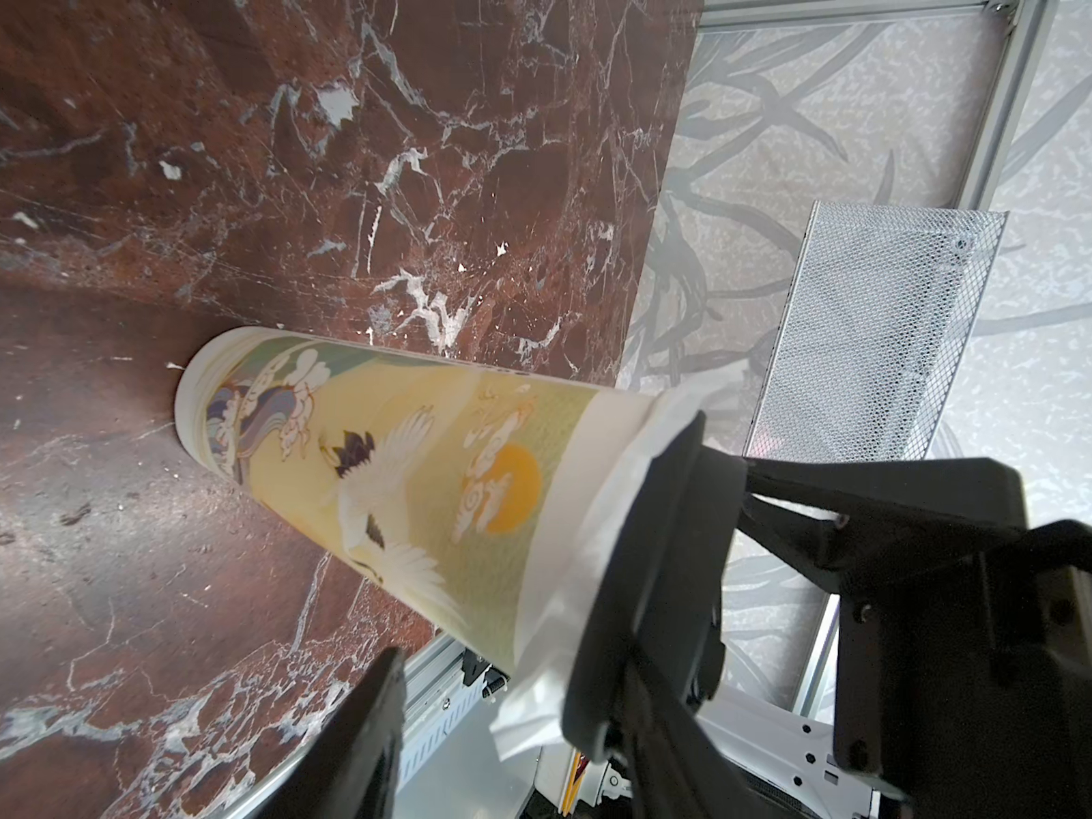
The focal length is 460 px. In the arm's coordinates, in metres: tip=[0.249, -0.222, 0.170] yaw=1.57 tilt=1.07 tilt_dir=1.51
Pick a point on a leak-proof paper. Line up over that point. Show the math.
Leak-proof paper: pixel (570, 609)
Where the gripper would land: (394, 601)
Error right in the picture ≈ 0.003 m
Error up in the picture ≈ 0.019 m
Picture right, in the arm's axes = (cos(yaw), sin(yaw)) = (cos(1.57), sin(1.57)) = (0.001, 1.000)
Picture up, in the arm's axes = (-sin(yaw), cos(yaw)) = (-1.000, 0.001)
Move = error right × picture right + error up × picture up = 0.003 × (0.001, 1.000) + 0.019 × (-1.000, 0.001) = (-0.019, 0.003) m
New position = tip + move = (0.249, -0.222) + (-0.019, 0.003) = (0.230, -0.219) m
Distance to move = √((-0.019)² + 0.003²) = 0.019 m
Lined up before moving (within 0.02 m)? 0.019 < 0.02, so yes
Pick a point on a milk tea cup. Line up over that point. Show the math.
Milk tea cup: pixel (415, 461)
Where the gripper would land: (394, 601)
Error right in the picture ≈ 0.015 m
Error up in the picture ≈ 0.028 m
Picture right, in the arm's axes = (cos(yaw), sin(yaw)) = (cos(1.57), sin(1.57)) = (0.001, 1.000)
Picture up, in the arm's axes = (-sin(yaw), cos(yaw)) = (-1.000, 0.001)
Move = error right × picture right + error up × picture up = 0.015 × (0.001, 1.000) + 0.028 × (-1.000, 0.001) = (-0.028, 0.015) m
New position = tip + move = (0.249, -0.222) + (-0.028, 0.015) = (0.221, -0.207) m
Distance to move = √((-0.028)² + 0.015²) = 0.032 m
Lined up before moving (within 0.02 m)? 0.032 ≥ 0.02, so no
